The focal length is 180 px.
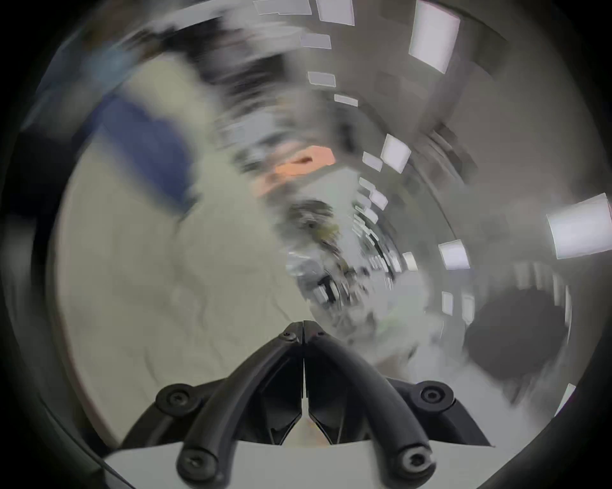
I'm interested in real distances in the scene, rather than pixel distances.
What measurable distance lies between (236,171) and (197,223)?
907 mm

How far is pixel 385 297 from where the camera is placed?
5.551 m

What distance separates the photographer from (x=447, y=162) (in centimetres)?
237.7

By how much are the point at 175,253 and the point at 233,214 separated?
19.40 inches

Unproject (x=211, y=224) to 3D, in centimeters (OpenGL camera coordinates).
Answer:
(-35.0, 7.5, -61.3)

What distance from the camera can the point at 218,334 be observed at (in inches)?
15.16

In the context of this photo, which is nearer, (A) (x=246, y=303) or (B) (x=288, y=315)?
(A) (x=246, y=303)

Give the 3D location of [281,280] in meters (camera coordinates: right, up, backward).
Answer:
(-0.141, -0.203, -1.010)

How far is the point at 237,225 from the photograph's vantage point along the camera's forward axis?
0.838m

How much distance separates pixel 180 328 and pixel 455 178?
378.0 centimetres

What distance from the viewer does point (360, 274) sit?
4.216 m

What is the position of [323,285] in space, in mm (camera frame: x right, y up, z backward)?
(400, -925, -4066)

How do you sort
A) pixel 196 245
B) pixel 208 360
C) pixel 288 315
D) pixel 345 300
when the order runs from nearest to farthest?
1. pixel 208 360
2. pixel 196 245
3. pixel 288 315
4. pixel 345 300

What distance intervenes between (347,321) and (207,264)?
463.9 centimetres

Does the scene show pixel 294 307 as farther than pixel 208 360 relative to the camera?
Yes

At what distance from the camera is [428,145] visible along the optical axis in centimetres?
252.0

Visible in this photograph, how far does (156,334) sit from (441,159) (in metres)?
3.912

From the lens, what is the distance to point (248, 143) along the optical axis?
259.6 centimetres

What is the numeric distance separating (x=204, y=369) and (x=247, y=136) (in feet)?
10.065

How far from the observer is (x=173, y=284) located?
0.337 meters

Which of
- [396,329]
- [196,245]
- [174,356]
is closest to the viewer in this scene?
[174,356]

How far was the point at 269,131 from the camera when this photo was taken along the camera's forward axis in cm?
261.9

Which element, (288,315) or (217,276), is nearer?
(217,276)
